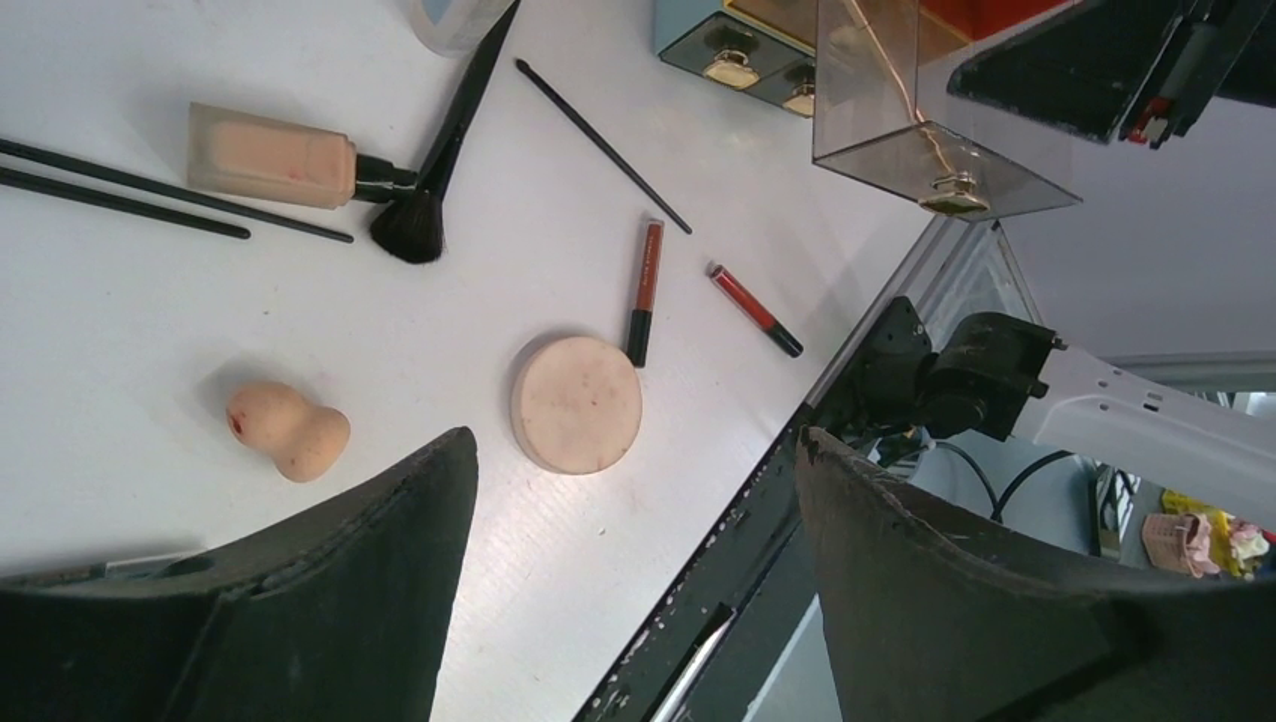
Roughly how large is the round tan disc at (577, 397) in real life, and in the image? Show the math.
Physical span ≈ 8.4 cm
Edge pixels: (577, 337), (577, 473)
Span in the image = 473 - 337 = 136 px
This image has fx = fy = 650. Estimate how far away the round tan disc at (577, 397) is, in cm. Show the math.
Distance from the camera = focal length · physical span / span in the image = 650 · 8.4 / 136 = 40.1 cm
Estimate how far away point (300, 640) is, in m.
0.07
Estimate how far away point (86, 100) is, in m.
0.28
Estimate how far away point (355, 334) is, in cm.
34.2
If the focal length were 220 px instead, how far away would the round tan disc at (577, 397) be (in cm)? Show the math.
Distance from the camera = focal length · physical span / span in the image = 220 · 8.4 / 136 = 13.6 cm
